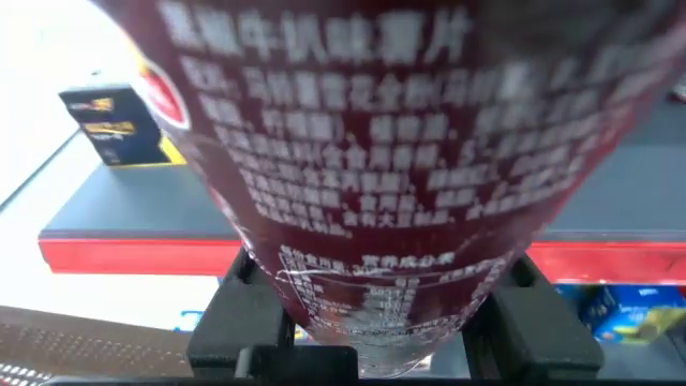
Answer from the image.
Input: How far is pixel (x=630, y=351) from me, looking through this camera?
Output: From the viewpoint of this photo, pixel (x=630, y=351) is 0.63 metres away.
Input: From the camera's point of view, is pixel (x=164, y=362) more than 0.79 metres away? True or false?
Output: False
Input: Camera distance of pixel (x=153, y=338)?
Output: The distance between the camera and pixel (x=153, y=338) comes out to 0.32 metres.
Input: distance from camera to pixel (x=647, y=337)?
Output: The estimated depth of pixel (x=647, y=337) from the camera is 0.61 metres.
Input: Answer this for the image: pixel (x=139, y=176) closer to the camera than pixel (x=189, y=255)? True or false?
Output: False
